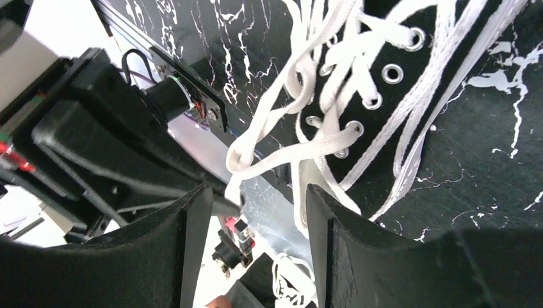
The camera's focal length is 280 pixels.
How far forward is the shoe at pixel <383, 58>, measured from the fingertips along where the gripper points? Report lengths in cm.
2.3 centimeters
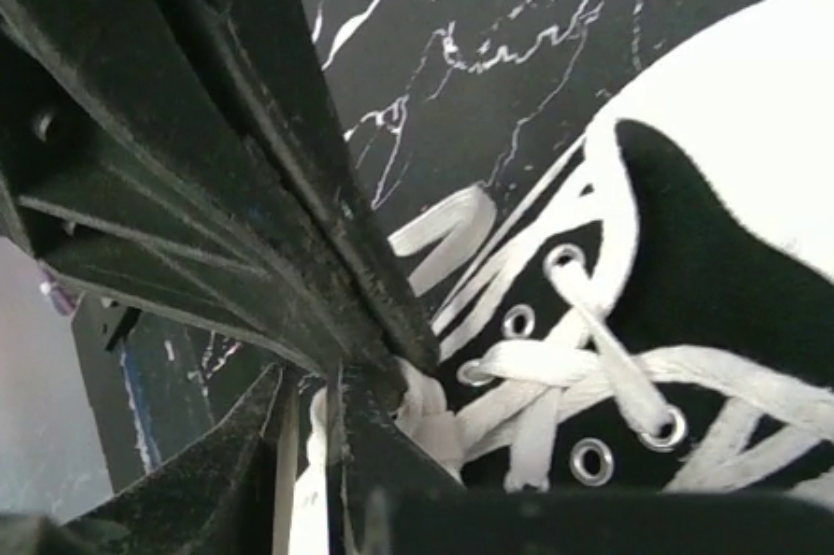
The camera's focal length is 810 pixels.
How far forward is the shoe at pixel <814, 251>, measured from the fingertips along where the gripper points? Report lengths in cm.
0.7 centimeters
